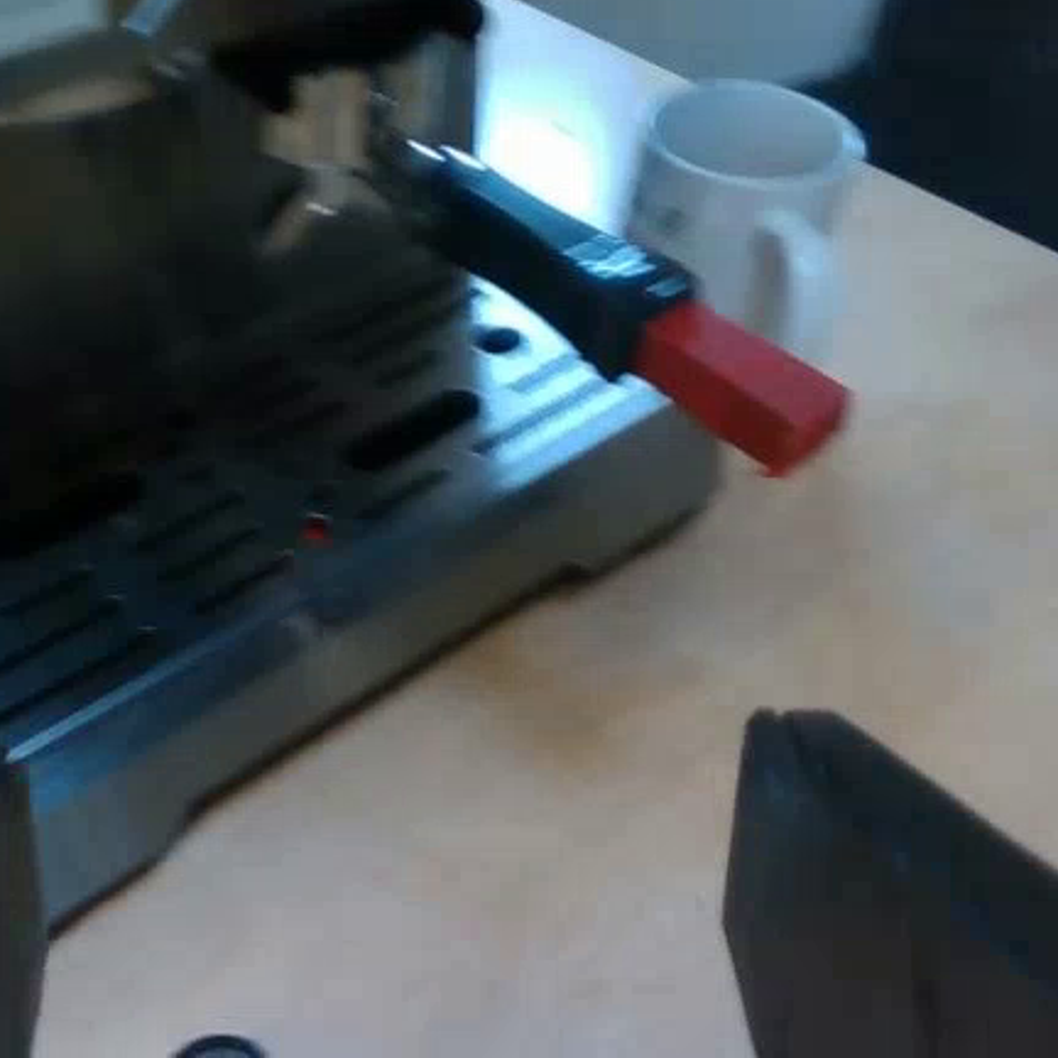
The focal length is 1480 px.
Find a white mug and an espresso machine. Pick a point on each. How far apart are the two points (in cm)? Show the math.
White mug: at (743, 189), depth ~ 52.9 cm
Espresso machine: at (30, 373), depth ~ 45.9 cm
Gap across the image ~ 24.9 cm
Depth gap = 52.9 - 45.9 = 7.0 cm
Total distance = sqrt(gap across the image**2 + depth gap**2) = sqrt(24.9**2 + 7.0**2) = 25.9 cm
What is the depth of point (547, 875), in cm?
41.9
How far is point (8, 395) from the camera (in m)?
0.46
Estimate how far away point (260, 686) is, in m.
0.41
